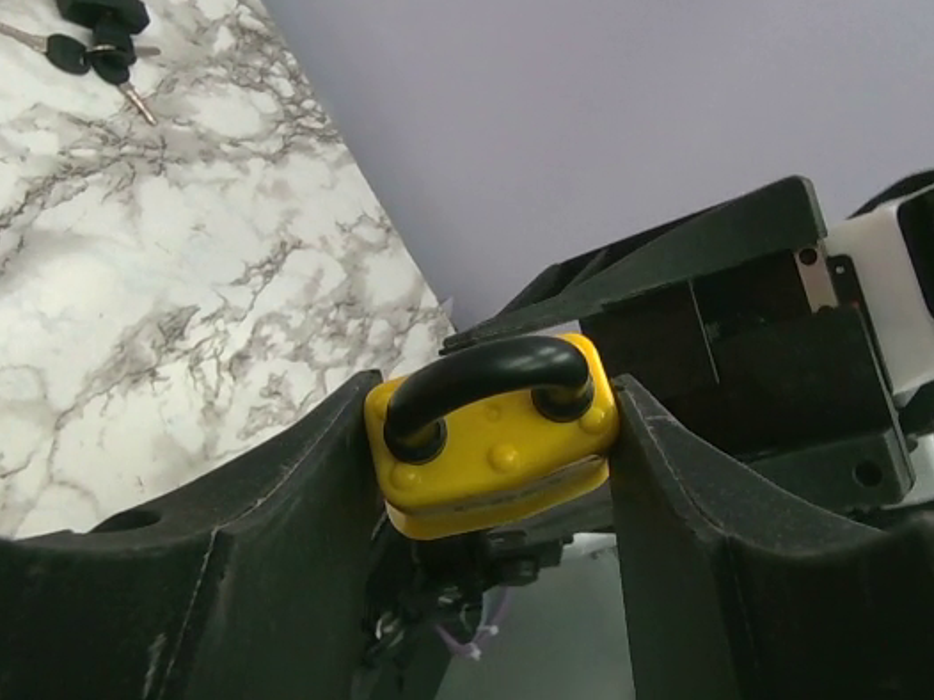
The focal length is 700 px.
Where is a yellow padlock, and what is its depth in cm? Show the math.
Pixel: (505, 459)
Edges: (376, 468), (613, 400)
Apparent size = sqrt((613 - 376)^2 + (468 - 400)^2) = 247 px
True size: about 4.3 cm
Distance from the camera = focal length * true size / apparent size = 700 * 4.3 / 247 = 12.2 cm
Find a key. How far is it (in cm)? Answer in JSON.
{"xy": [66, 52], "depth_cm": 47.4}
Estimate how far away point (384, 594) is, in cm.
55.7
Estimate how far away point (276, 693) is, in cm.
7.9
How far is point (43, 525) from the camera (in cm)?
36.8
